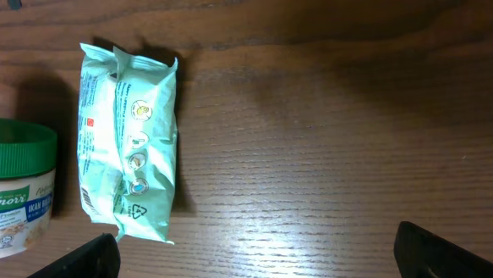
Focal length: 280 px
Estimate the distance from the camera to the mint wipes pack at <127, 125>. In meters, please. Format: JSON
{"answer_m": 0.167}
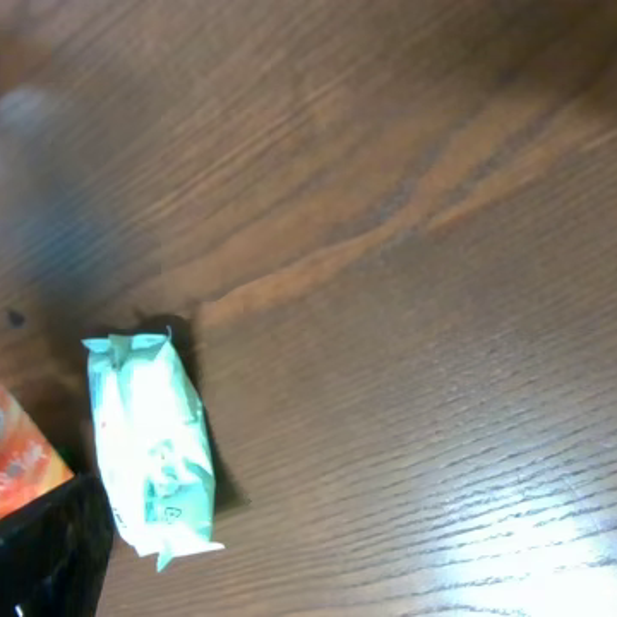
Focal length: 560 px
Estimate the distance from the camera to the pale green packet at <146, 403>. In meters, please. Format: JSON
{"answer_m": 0.293}
